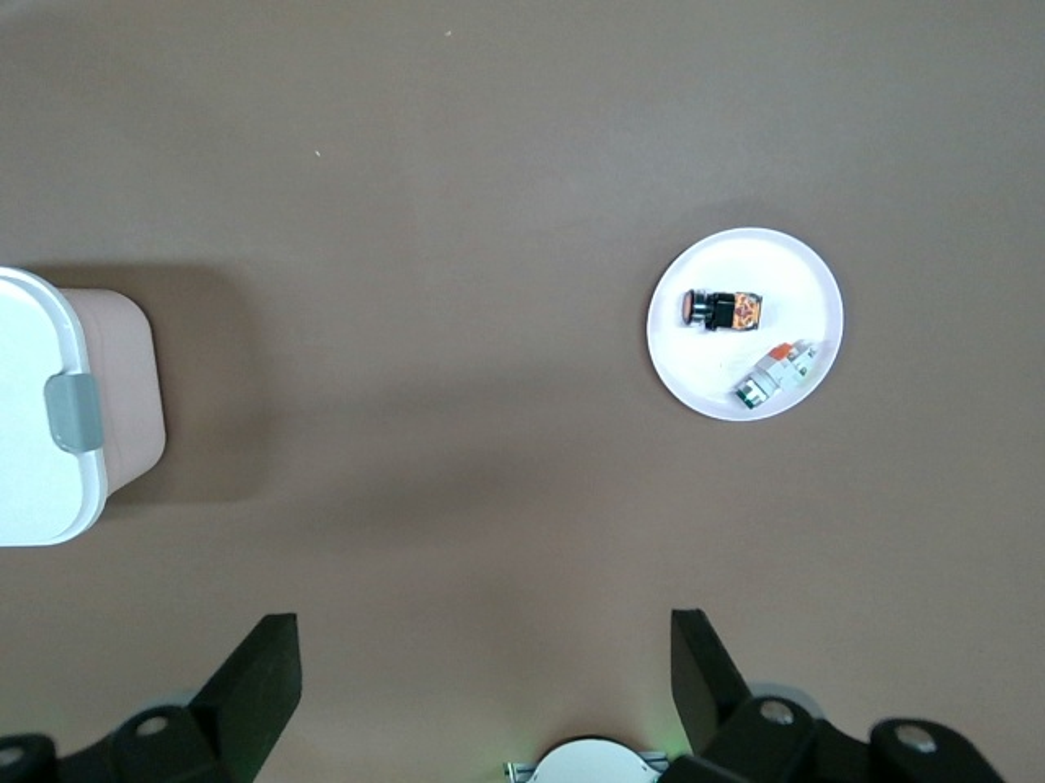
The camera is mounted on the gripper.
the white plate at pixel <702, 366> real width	18.5 cm
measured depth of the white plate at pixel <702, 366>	62.5 cm
